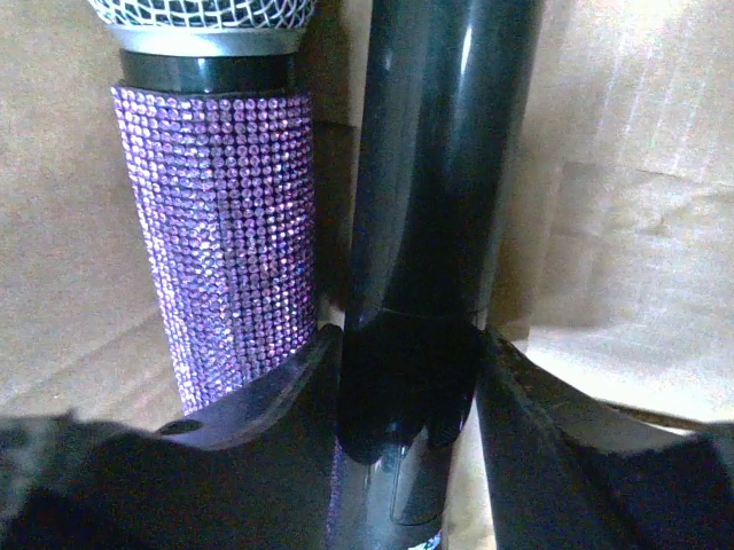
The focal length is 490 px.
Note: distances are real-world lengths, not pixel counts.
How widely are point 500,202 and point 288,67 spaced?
5.6cm

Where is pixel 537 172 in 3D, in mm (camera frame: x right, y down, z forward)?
(45, -27, 126)

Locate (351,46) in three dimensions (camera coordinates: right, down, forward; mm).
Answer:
(-4, -58, 126)

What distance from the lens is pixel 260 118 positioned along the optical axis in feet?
0.354

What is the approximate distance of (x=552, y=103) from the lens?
0.117m

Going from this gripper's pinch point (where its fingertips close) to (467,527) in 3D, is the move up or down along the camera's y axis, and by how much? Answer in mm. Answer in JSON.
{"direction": "down", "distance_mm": 90}

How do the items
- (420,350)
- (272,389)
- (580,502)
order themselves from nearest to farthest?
(580,502) < (272,389) < (420,350)

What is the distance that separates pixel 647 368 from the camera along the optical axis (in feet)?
0.470

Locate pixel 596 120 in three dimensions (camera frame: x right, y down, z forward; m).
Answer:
(0.056, -0.038, 0.116)

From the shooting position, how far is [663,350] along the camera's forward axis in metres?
0.139

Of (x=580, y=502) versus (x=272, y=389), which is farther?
(x=272, y=389)

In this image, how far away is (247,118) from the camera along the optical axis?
0.107m

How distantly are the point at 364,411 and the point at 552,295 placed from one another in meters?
0.064

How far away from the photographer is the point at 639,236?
0.411 ft

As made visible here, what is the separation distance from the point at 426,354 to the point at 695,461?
0.084 metres

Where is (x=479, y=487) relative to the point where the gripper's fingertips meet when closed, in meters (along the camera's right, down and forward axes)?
(0.033, 0.069, 0.048)

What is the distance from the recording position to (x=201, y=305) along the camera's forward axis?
123mm

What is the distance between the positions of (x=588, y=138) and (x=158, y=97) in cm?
9.8

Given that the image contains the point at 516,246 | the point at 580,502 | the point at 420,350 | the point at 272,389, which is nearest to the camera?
the point at 580,502

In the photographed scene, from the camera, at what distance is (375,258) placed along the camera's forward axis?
11.4 cm

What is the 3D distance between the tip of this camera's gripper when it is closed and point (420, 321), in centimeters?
3.5

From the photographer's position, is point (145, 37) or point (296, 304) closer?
point (145, 37)

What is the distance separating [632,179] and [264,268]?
95 millimetres

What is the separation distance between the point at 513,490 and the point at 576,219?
7.8 cm

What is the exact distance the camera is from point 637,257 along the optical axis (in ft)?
0.419

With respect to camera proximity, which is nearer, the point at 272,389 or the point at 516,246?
the point at 272,389

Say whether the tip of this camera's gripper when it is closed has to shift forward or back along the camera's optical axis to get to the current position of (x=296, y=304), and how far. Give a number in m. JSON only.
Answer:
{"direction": "back", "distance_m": 0.019}
